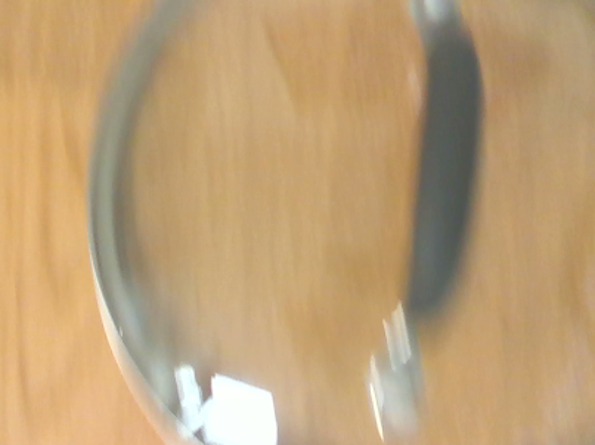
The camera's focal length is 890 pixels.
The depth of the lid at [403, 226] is 26.7 centimetres.
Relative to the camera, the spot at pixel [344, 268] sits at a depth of 26.5 centimetres.
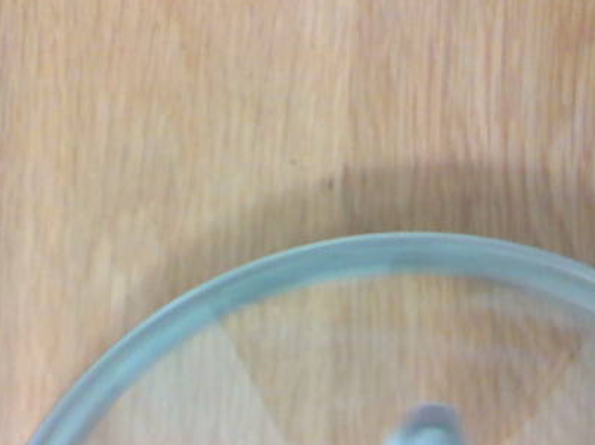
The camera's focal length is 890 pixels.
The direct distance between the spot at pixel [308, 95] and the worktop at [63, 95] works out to 5.0 centimetres.
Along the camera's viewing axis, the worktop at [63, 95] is 18.0 centimetres out.
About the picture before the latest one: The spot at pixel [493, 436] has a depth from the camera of 26.2 centimetres.
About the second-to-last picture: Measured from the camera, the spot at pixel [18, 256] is 26.0 centimetres away.
